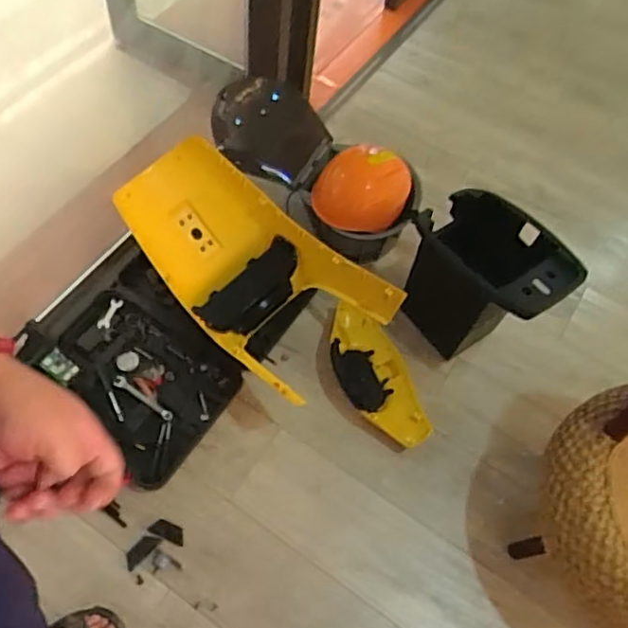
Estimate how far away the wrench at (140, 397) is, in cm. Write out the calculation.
Edge pixels: (115, 379), (172, 418)
Actual size across the line of sight ~ 15.9 cm
Size in the image = sqrt((172 - 115)**2 + (418 - 379)**2) = 69 px
Focal length ~ 610 px
Depth = focal length * actual size / size in the image = 610 * 15.9 / 69 = 140.6 cm
